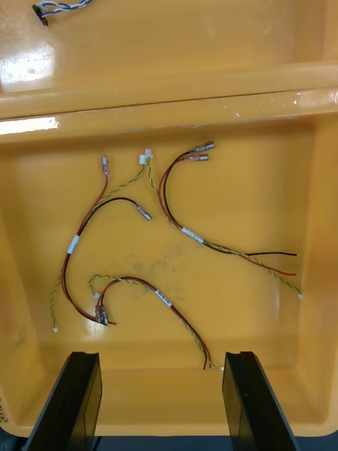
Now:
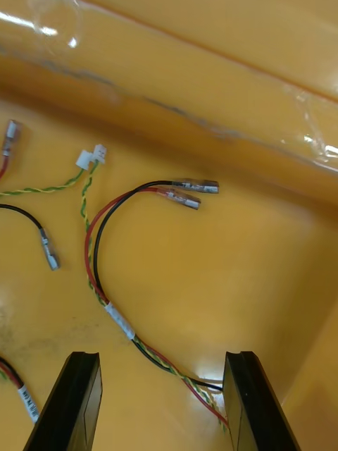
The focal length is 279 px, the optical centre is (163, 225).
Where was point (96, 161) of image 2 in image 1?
[149, 157]
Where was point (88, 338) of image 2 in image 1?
[179, 251]
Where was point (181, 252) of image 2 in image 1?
[209, 185]
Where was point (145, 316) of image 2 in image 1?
[204, 227]
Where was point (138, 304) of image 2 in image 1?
[198, 222]
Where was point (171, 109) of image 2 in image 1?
[177, 126]
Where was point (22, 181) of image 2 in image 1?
[117, 183]
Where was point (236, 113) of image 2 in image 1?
[200, 117]
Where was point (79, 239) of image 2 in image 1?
[155, 200]
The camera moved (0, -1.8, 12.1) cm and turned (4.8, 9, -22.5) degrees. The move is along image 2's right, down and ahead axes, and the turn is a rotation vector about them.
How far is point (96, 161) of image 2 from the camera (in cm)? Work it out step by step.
Match in image 1: (149, 157)
Lens distortion: small
Corrected for the turn = (149, 157) rotated by (-4.8, -9, 22.5) degrees = (129, 171)
Parallax in x = 129 − 96 = 33 px
Pixels from centre = 129 − 163 = -34 px
Depth = (focal length × move right − pixels from centre × move ahead) ÷ parallax = (279 × 0 − (-34) × 12.1) ÷ 33 = (0 − (-411.4)) ÷ 33 = 411.4 ÷ 33 = 12.5 cm
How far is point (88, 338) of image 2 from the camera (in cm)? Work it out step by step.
Match in image 1: (179, 251)
Lens distortion: small
Corrected for the turn = (179, 251) rotated by (-4.8, -9, 22.5) degrees = (120, 270)
Parallax in y = 270 − 338 = -68 px
Pixels from centre = 270 − 225 = 45 px
Depth = (focal length × move down − pixels from centre × move ahead) ÷ parallax = (279 × (-1.8) − 45 × 12.1) ÷ (-68) = (-502.2 − 544.5) ÷ (-68) = -1046.7 ÷ (-68) = 15.4 cm
